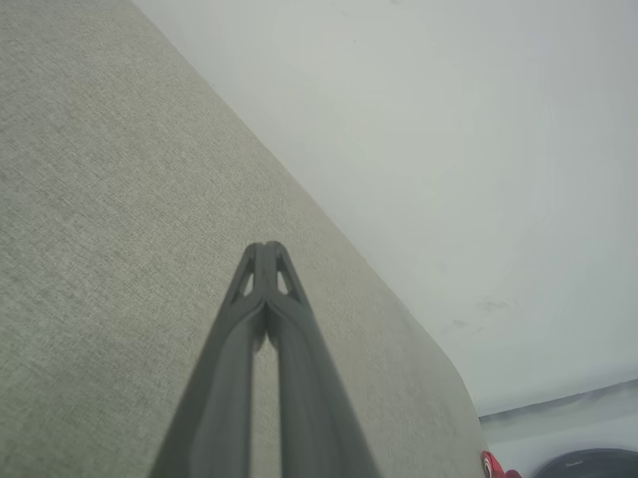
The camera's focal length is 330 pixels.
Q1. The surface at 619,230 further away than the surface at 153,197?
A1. yep

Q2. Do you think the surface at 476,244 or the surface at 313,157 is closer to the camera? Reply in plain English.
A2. The surface at 313,157 is closer.

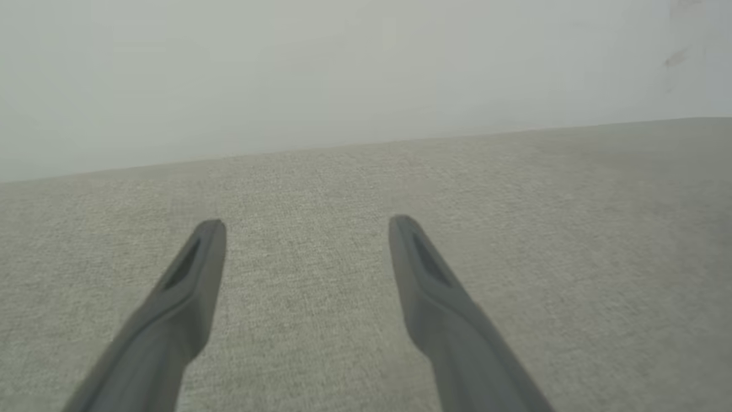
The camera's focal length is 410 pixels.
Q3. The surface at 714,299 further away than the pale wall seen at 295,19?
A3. nope

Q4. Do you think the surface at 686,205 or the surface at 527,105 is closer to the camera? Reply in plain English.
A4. The surface at 686,205 is closer.

